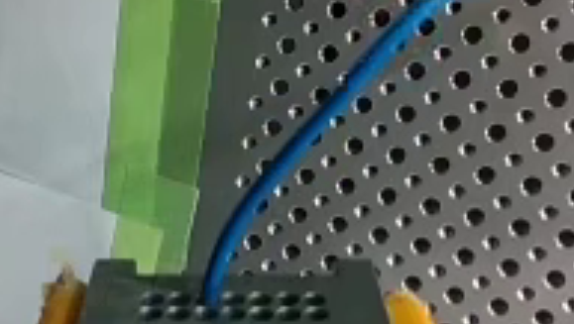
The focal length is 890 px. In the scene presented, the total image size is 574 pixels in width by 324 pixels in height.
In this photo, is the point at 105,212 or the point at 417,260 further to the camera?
the point at 105,212

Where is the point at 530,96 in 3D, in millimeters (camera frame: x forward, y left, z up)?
(399, -105, 28)

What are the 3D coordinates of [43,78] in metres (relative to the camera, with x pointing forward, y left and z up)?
(0.453, 0.125, 0.043)

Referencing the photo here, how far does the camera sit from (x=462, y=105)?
1.334ft

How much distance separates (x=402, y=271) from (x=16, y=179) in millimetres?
210

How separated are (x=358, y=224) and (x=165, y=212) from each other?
0.325 ft

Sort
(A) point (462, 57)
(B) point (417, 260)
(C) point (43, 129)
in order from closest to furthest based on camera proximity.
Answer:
(A) point (462, 57) < (B) point (417, 260) < (C) point (43, 129)

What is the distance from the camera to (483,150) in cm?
40.9

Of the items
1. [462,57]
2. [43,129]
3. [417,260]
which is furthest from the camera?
[43,129]

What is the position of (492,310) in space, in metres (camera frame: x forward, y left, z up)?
(0.427, -0.096, -0.070)

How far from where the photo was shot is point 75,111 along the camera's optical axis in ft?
1.484

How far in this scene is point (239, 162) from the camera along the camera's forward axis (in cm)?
43.8

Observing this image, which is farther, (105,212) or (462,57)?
(105,212)

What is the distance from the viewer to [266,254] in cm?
44.8

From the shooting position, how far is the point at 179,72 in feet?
1.423

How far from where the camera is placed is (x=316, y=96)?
42.4 cm

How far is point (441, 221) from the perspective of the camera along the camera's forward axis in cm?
42.2

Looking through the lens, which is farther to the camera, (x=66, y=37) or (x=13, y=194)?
(x=13, y=194)

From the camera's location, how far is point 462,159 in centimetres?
41.2

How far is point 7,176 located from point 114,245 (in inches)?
2.76

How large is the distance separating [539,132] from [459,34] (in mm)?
55

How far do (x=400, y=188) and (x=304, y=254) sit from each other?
0.058 metres

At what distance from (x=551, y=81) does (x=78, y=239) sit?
0.817 feet
